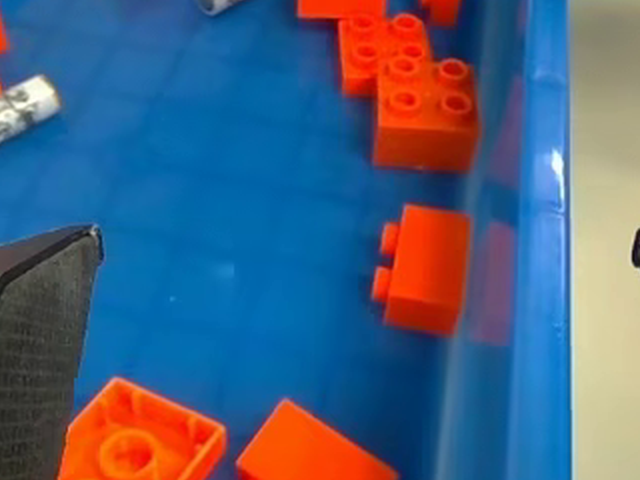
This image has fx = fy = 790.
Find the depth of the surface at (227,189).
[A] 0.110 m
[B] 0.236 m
B

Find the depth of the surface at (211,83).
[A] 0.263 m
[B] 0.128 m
A

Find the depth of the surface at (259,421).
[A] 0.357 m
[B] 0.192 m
B

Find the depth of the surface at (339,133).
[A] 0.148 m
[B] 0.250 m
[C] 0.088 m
B

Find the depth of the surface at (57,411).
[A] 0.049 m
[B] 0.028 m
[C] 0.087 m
C

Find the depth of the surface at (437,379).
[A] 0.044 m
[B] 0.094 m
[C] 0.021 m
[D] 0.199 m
D

